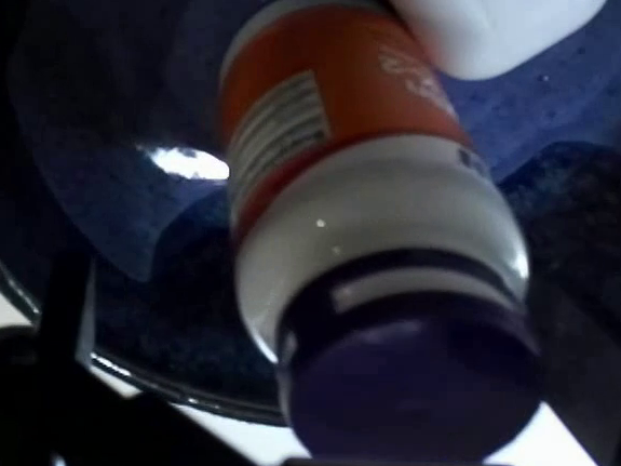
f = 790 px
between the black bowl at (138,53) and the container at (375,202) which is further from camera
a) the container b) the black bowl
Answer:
b)
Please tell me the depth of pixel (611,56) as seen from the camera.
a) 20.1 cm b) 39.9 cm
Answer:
a)
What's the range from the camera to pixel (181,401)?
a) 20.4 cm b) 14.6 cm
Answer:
a)
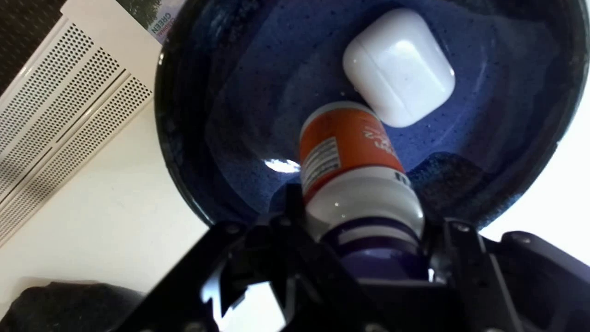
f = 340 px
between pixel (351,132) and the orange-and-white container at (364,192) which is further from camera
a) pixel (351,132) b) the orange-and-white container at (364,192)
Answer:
a)
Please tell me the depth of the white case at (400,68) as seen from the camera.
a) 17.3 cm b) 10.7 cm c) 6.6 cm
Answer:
a)
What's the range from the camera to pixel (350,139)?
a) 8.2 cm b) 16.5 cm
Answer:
b)
